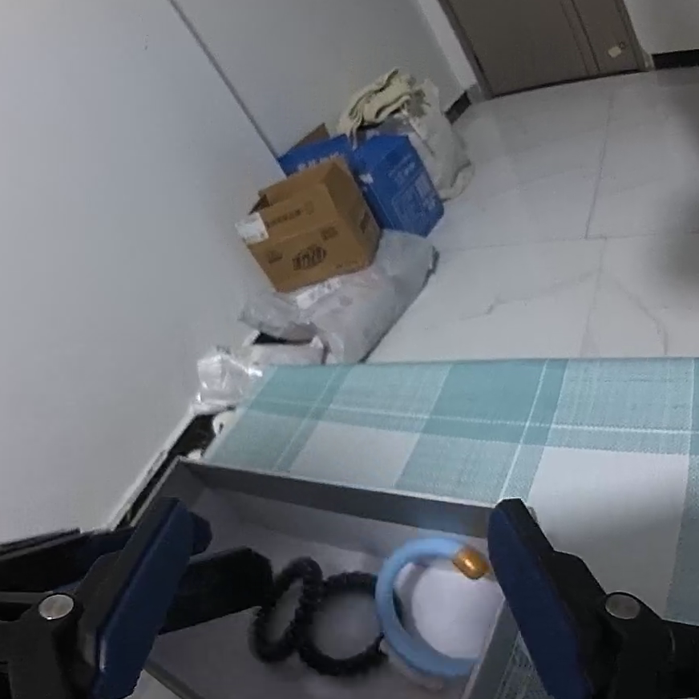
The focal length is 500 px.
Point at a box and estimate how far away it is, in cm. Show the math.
Position in the image: (309, 230)
Opposite edges: (255, 258), (365, 203)
Size in pixels = √((365 − 255)² + (258 − 203)²) = 123 px
True size ≈ 28.2 cm
Distance from the camera = focal length × true size ÷ size in pixels = 500 × 28.2 ÷ 123 = 114.6 cm
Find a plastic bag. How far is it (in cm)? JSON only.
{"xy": [353, 310], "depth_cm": 102.3}
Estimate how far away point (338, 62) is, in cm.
142.7
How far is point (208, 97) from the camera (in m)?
1.07
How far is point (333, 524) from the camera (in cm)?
20.7
